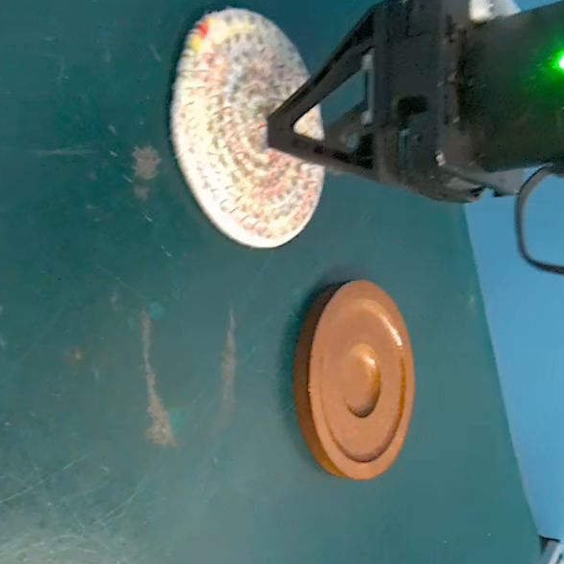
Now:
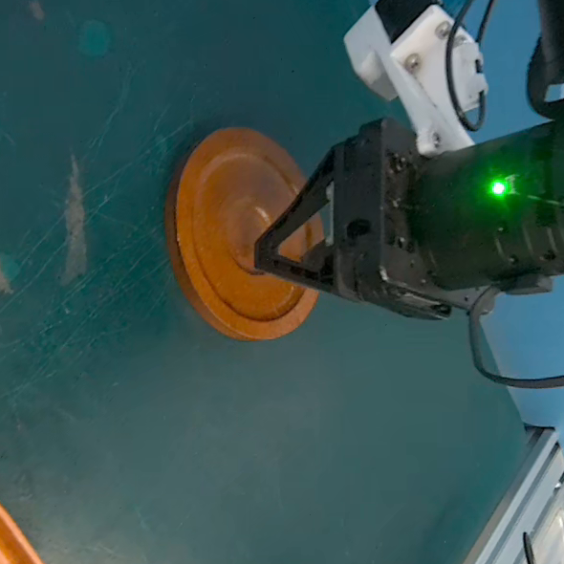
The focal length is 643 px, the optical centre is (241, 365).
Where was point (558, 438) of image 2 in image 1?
[562, 549]
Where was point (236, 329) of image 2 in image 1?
[343, 470]
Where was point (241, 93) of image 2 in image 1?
[358, 242]
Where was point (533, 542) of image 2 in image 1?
out of view
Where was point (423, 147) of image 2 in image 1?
moved
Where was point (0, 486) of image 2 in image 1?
out of view
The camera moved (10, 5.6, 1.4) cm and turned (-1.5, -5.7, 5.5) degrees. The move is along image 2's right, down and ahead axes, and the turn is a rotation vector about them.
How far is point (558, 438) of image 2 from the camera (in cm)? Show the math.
In image 1: (562, 549)
Lens distortion: small, but non-square pixels can throw off triangulation
Depth by eye ≈ 57.2 cm
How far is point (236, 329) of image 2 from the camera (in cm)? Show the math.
In image 1: (343, 470)
Lens distortion: small, but non-square pixels can throw off triangulation
Depth by eye ≈ 34.1 cm
